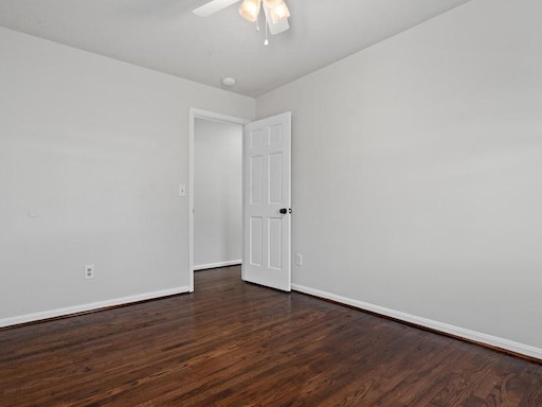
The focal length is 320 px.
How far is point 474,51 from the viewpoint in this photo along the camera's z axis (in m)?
2.37

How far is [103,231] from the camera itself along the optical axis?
3066mm

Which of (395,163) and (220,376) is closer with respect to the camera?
(220,376)

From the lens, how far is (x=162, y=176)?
348cm

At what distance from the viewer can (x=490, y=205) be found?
2.28 m

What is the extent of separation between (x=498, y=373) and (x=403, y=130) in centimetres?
185

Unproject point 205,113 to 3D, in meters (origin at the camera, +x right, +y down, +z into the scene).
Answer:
(-0.78, -1.07, 3.84)

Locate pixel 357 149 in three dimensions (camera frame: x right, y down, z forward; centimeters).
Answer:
(83, -52, 314)

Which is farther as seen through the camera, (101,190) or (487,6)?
(101,190)

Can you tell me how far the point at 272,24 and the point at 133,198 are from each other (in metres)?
2.13

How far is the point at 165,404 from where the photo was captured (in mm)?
1573

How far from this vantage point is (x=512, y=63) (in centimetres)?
219

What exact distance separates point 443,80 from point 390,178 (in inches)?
33.9

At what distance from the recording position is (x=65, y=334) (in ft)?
8.00

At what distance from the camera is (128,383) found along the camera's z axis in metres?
1.77

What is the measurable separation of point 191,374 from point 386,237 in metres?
1.95

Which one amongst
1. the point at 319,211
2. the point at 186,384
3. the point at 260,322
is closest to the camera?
the point at 186,384

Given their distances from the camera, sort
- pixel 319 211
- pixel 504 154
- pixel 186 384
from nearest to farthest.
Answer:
1. pixel 186 384
2. pixel 504 154
3. pixel 319 211

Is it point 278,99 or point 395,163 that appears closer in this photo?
point 395,163

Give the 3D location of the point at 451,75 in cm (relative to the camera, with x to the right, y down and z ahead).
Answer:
(137, -97, 249)

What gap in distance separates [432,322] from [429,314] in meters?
0.07

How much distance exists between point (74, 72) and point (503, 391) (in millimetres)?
3945

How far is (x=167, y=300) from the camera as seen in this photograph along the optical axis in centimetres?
335
